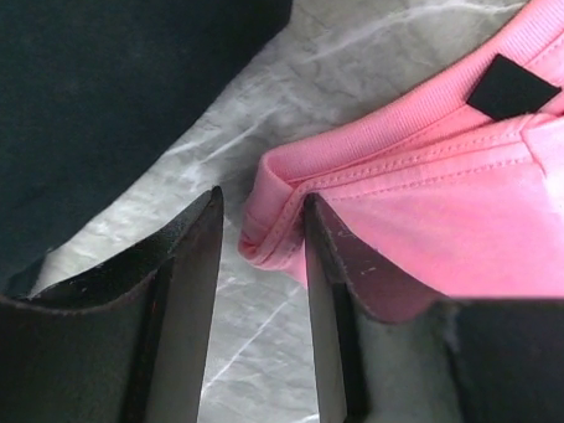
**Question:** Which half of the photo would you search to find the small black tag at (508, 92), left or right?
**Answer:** Right.

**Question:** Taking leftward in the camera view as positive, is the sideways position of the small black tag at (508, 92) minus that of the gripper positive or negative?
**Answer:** Negative.

